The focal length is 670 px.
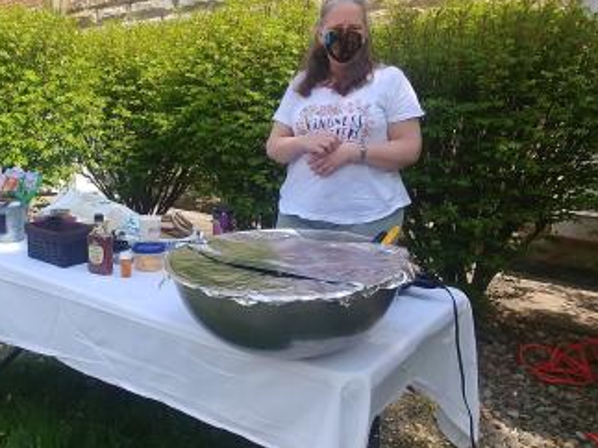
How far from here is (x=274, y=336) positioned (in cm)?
172

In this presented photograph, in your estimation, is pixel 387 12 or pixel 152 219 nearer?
pixel 152 219

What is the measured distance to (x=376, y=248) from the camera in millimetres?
2116

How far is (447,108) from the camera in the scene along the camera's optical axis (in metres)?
3.94

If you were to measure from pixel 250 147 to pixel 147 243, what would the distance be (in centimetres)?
197

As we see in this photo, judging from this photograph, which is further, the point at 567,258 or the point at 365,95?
the point at 567,258

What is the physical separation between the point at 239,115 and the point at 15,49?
1817mm

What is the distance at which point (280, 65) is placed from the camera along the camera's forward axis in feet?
14.5

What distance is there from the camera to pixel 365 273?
1821mm

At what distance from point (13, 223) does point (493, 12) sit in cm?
305

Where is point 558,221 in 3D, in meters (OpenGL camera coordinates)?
(1.42, 0.03, -4.11)

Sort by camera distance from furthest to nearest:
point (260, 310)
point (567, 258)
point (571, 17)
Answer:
point (567, 258)
point (571, 17)
point (260, 310)

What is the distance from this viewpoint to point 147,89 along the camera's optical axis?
5.36 metres

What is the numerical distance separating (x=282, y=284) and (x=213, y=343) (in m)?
0.36

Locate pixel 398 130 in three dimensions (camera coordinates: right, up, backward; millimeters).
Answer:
(369, 363, -2676)

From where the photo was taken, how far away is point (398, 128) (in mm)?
2673

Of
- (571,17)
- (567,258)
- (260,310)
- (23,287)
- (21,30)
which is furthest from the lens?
(567,258)

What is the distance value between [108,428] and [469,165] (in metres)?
2.44

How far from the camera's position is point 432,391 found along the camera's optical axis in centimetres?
248

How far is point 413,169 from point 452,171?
211 millimetres

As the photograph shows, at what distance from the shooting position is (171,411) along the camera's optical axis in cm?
323

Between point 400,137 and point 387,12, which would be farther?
point 387,12

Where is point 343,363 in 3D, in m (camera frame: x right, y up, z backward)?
(0.11, -0.37, -1.85)
